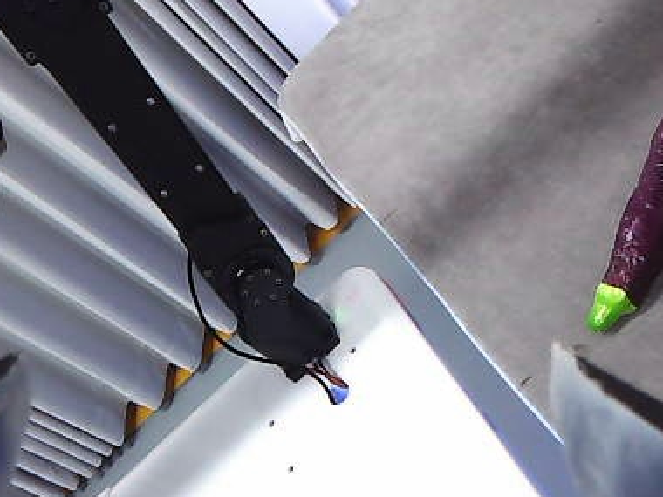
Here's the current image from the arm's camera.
**How much farther away does point (112, 367) sit than point (349, 375)? [m] Digits only.**
1.243

**I need to know if point (522, 117) is closer than 0.4 m to the camera. True or false?**
false

**For my depth test, please say which of point (454, 483) and point (18, 274) is the farther object.**
point (18, 274)

**How far back from the lens is point (102, 351)? [m] Digits only.**
1.848

**How much distance separates the camera from point (573, 340)? [m] Digits only.**
0.523

**Distance from point (112, 367) to point (102, 351)? [m] Digits only.**
0.048

